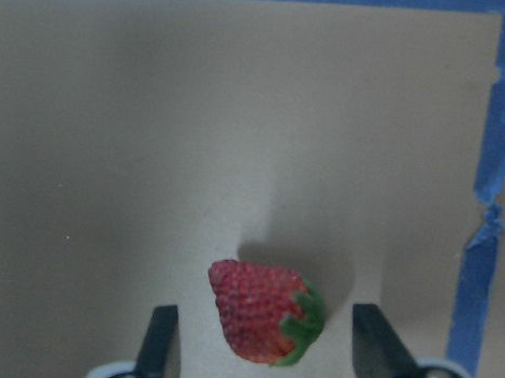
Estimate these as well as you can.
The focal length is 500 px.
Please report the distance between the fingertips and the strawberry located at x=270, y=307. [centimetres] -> It measures 1.6 centimetres.
